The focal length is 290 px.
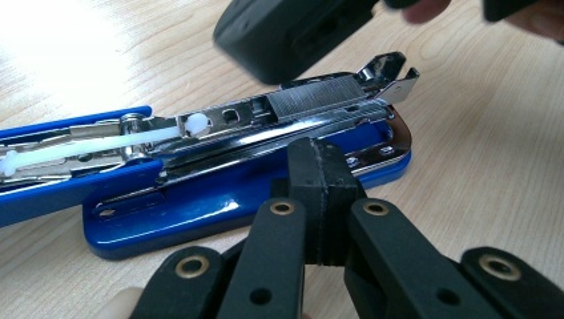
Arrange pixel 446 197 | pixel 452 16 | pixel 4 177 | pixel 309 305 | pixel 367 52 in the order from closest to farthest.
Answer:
pixel 4 177 → pixel 309 305 → pixel 446 197 → pixel 367 52 → pixel 452 16

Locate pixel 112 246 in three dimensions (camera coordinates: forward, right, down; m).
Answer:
(0.093, -0.055, 0.028)

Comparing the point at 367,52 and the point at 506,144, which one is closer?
the point at 506,144

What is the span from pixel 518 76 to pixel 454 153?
0.092 meters

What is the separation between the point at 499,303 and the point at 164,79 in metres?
0.157

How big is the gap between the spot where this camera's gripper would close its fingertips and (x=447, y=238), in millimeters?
66

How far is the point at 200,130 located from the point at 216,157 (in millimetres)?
12

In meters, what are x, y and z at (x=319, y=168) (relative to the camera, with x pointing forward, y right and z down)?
(0.069, 0.009, 0.002)

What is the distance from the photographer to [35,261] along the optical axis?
0.096 meters

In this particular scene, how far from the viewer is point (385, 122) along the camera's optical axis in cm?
12.6

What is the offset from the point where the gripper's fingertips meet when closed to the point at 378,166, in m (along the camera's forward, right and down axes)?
(0.005, 0.029, 0.001)

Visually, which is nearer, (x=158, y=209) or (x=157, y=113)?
(x=158, y=209)

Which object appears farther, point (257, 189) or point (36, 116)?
point (36, 116)

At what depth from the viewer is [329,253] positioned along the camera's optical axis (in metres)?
0.066

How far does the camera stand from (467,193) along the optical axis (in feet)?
0.430

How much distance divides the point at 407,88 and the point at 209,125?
0.080 meters

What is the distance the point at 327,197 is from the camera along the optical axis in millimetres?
61

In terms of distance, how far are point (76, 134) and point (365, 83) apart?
102mm

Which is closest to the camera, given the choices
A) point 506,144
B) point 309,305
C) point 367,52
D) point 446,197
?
point 309,305

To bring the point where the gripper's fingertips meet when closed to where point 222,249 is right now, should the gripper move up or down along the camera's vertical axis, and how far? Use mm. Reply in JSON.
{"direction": "down", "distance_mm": 31}

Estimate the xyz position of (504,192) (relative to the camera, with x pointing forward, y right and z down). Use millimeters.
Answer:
(133, 104, 15)

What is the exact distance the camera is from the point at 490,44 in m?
0.201

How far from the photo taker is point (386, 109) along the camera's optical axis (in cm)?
12.6

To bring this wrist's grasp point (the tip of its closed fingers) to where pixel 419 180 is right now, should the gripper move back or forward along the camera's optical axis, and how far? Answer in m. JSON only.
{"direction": "forward", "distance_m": 0.021}

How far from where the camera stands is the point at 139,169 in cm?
8.4

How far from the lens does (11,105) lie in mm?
131
